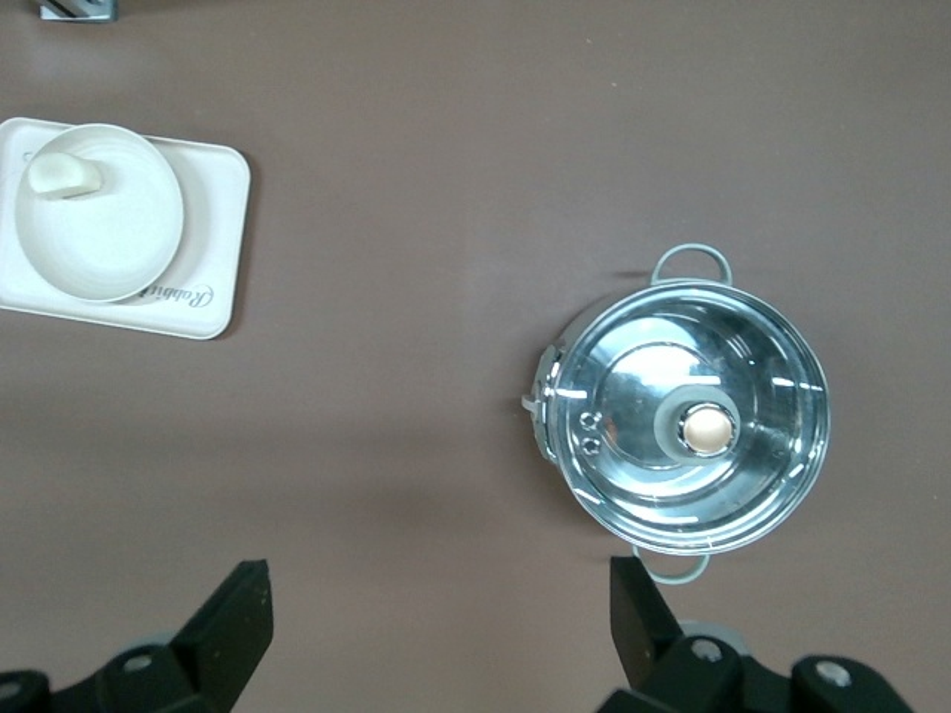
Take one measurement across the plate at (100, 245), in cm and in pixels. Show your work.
Physical size: about 20.0 cm
Edges: (99, 125), (99, 300)
Apparent size = 300 - 125 = 175 px
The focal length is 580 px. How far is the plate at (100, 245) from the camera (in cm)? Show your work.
Distance = focal length * physical size / apparent size = 580 * 20.0 / 175 = 66.3 cm
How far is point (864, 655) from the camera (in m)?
0.630
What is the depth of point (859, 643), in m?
0.630
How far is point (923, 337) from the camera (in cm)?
61.4
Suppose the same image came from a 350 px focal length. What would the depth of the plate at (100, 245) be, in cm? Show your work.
Distance = focal length * physical size / apparent size = 350 * 20.0 / 175 = 40.0 cm
